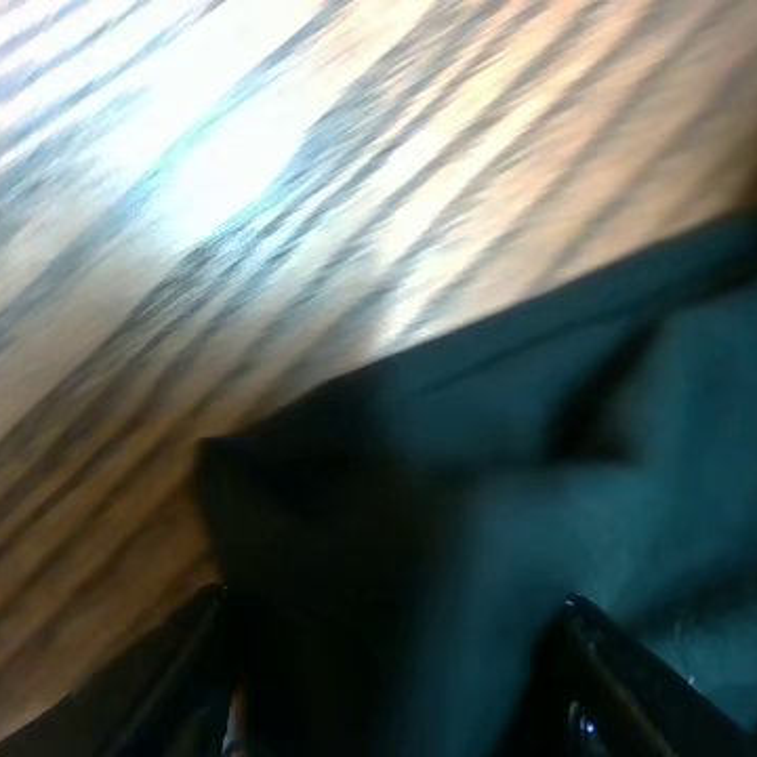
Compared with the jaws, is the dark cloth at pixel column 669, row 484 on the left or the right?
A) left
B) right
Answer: B
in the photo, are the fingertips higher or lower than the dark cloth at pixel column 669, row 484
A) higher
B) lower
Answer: B
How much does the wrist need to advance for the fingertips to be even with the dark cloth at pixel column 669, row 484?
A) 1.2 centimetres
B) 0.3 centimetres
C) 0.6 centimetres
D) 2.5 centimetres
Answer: D
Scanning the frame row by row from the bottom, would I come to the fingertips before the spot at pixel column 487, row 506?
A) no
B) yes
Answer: B
